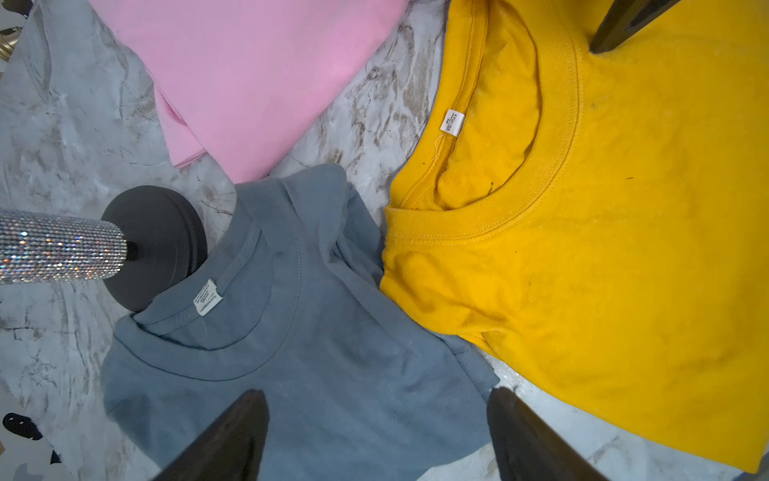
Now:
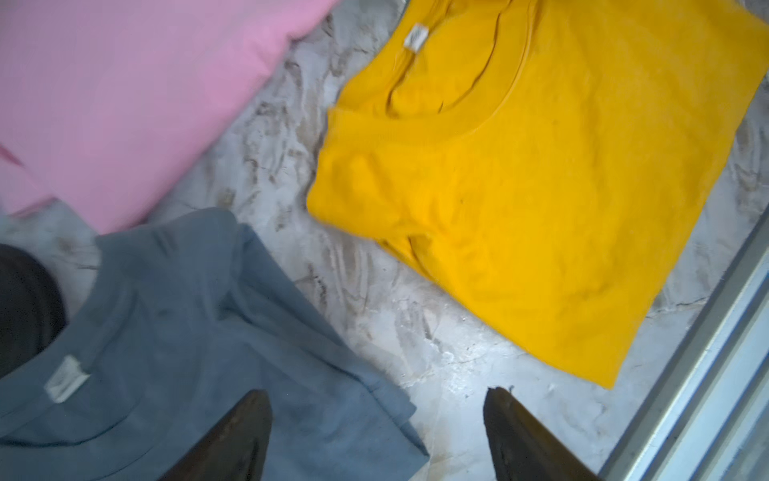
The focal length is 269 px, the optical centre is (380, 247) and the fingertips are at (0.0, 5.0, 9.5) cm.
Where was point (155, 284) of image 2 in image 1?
[276, 229]
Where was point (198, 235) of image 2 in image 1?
[316, 186]
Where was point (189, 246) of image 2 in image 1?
[308, 196]
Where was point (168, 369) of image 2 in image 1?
[280, 302]
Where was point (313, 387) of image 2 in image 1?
[400, 339]
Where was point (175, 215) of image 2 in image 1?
[292, 171]
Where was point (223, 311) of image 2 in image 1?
[332, 256]
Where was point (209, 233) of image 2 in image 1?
[326, 185]
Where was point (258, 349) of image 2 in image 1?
[356, 295]
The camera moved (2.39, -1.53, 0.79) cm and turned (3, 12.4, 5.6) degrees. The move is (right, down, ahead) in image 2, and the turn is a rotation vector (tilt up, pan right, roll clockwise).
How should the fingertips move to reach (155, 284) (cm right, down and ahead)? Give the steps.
In image 1: (276, 229)
Lens distortion: small
Corrected for the turn = (276, 229) rotated by (-3, -12.4, -5.6) degrees = (201, 256)
Disparity in x = 201 − 155 = 46 px
Pixels from centre = 201 − 380 = -179 px
Depth = (focal length × move right − pixels from centre × move ahead) / disparity = (269 × 2.39 − (-179) × 0.79) / 46 = (642.91 − (-141.41)) / 46 = 784.32 / 46 = 17.1 cm
Right of the camera = (x − centre x) × depth / focal length = (155 − 380) × 17.1 / 269 = -14.3 cm
Down from the camera = (y − centre y) × depth / focal length = (284 − 247) × 17.1 / 269 = 2.4 cm
Offset = (right, down, depth) − fingertips = (-14.3, 2.4, 17.1) − (0.0, 5.0, 9.5) = (-14.3, -2.6, 7.6) cm
Between the fingers? no
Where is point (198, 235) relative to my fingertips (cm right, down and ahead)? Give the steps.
In image 1: (316, 186)
Lens distortion: small
Corrected for the turn = (316, 186) rotated by (-3, -12.4, -5.6) degrees = (246, 206)
Disparity in x = 246 − 198 = 48 px
Pixels from centre = 246 − 380 = -134 px
Depth = (focal length × move right − pixels from centre × move ahead) / disparity = (269 × 2.39 − (-134) × 0.79) / 48 = (642.91 − (-105.86)) / 48 = 748.77 / 48 = 15.6 cm
Right of the camera = (x − centre x) × depth / focal length = (198 − 380) × 15.6 / 269 = -10.6 cm
Down from the camera = (y − centre y) × depth / focal length = (235 − 247) × 15.6 / 269 = -0.7 cm
Offset = (right, down, depth) − fingertips = (-10.6, -0.7, 15.6) − (0.0, 5.0, 9.5) = (-10.6, -5.7, 6.1) cm
Between the fingers? no
